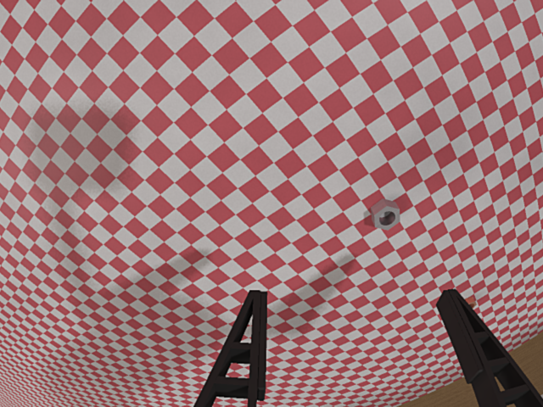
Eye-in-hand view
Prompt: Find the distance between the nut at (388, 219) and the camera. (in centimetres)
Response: Approximately 15.8 centimetres

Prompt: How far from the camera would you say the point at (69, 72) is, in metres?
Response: Approximately 0.117 metres

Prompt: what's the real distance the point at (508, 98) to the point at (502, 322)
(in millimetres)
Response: Approximately 200 millimetres

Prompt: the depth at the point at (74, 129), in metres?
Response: Approximately 0.131 metres

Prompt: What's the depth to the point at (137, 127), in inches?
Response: Approximately 5.2 inches

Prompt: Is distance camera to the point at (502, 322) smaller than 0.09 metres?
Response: No

